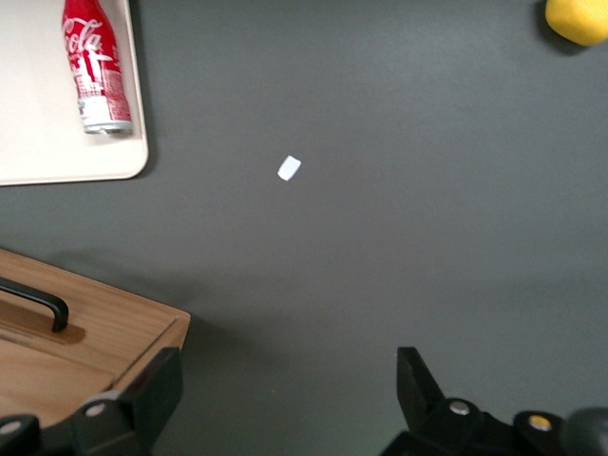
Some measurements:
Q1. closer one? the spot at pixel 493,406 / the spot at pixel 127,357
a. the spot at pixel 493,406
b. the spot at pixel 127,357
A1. b.

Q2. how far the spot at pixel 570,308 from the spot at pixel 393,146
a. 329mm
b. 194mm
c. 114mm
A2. a.

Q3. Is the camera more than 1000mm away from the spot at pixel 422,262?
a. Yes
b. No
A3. b.

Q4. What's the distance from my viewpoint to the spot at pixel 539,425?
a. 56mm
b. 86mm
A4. b.

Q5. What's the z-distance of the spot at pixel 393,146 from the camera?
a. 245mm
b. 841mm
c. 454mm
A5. c.

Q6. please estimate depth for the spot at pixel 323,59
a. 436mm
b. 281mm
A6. a.

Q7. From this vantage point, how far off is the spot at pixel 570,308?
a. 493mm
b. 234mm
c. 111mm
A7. a.

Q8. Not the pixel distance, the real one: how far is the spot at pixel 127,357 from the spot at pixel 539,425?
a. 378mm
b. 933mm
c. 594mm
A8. a.

